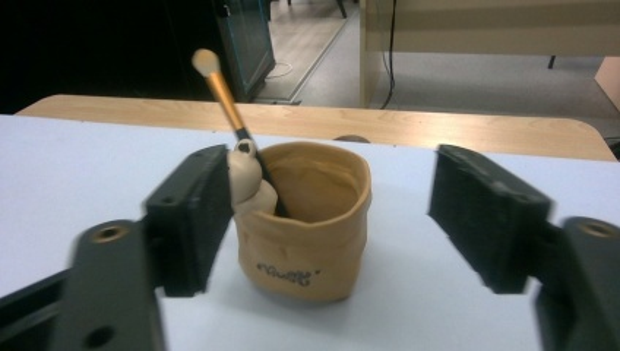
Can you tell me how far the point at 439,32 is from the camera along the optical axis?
127.0 centimetres

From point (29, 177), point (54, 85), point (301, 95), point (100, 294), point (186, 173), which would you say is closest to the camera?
point (100, 294)

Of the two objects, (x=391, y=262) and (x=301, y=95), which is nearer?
(x=391, y=262)

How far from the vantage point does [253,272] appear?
0.639ft

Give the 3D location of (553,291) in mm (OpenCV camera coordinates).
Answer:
(53, 25, 68)

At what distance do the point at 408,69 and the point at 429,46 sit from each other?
0.718m

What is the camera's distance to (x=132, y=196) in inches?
11.61

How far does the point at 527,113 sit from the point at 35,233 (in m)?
1.821

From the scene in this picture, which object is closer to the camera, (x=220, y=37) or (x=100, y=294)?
(x=100, y=294)

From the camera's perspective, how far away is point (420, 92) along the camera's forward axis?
1.768 m

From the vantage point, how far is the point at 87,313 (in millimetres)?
48

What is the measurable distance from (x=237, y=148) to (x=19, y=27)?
4.497 feet

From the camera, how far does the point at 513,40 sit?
1.214 metres

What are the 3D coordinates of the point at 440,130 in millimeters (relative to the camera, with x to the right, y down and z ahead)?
(148, -51, 356)

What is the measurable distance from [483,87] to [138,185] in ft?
6.197

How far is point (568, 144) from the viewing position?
1.044 feet

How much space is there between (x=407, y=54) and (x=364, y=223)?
227.1 cm

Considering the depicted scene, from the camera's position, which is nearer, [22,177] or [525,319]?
[525,319]

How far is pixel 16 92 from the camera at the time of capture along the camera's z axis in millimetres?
1072

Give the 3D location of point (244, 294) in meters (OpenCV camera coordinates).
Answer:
(-0.042, 0.078, 0.209)

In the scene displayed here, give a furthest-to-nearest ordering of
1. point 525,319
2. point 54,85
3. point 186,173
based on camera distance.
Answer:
point 54,85, point 525,319, point 186,173

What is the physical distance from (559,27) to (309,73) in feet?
4.283

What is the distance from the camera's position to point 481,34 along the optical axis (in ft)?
4.041
